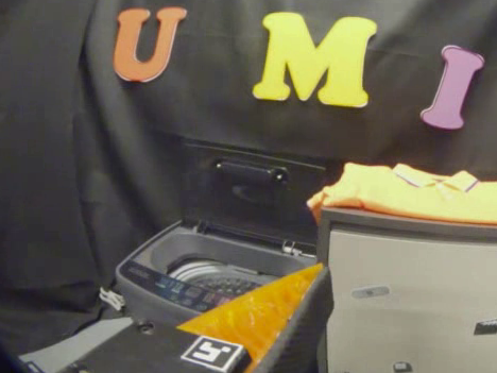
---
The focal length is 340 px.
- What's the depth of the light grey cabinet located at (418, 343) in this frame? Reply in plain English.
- Maybe 18.5 in.
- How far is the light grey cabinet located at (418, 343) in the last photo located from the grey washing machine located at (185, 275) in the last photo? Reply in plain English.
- roughly 22.2 in
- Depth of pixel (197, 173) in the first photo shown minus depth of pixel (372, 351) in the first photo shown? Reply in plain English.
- The gap is 13.8 in.
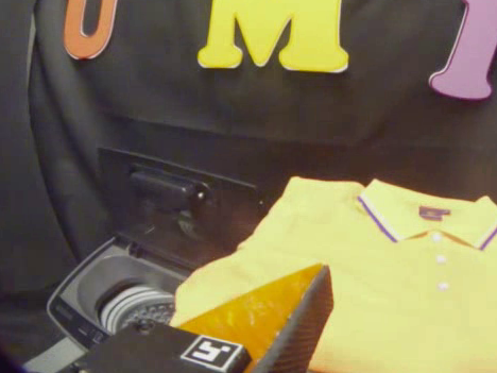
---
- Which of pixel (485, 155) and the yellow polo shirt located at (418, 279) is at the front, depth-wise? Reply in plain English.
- Looks like the yellow polo shirt located at (418, 279).
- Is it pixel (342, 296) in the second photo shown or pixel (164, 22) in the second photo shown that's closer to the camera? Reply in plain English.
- It looks like pixel (342, 296) in the second photo shown is nearer.
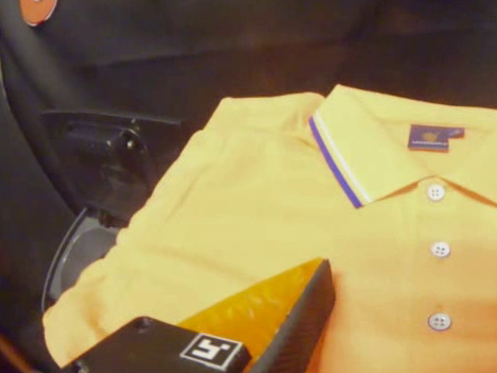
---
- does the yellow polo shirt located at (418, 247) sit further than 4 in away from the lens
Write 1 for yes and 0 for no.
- 1
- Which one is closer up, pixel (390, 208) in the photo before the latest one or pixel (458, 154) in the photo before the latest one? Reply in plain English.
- Pixel (390, 208) in the photo before the latest one is nearer the lens.
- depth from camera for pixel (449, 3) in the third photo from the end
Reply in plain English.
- 30.5 in.
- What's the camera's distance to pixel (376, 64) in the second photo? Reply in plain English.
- 24.6 in.
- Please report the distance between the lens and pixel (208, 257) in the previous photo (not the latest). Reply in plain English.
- Its depth is about 23.1 in.
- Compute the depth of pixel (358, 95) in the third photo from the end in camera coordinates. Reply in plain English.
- Roughly 37.4 in.
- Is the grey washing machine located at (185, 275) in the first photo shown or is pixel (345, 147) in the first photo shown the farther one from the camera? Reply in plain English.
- That would be pixel (345, 147) in the first photo shown.
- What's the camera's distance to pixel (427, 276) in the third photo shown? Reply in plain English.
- It's 5.1 in away.
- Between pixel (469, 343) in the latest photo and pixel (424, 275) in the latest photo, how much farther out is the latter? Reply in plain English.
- It's 1.2 in deeper.
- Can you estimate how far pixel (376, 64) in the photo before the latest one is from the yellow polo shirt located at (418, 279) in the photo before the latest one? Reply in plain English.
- Roughly 21.4 in in a straight line.
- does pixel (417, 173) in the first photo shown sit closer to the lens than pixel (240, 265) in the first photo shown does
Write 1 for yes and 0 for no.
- 1
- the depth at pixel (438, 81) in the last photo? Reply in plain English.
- 19.7 in.
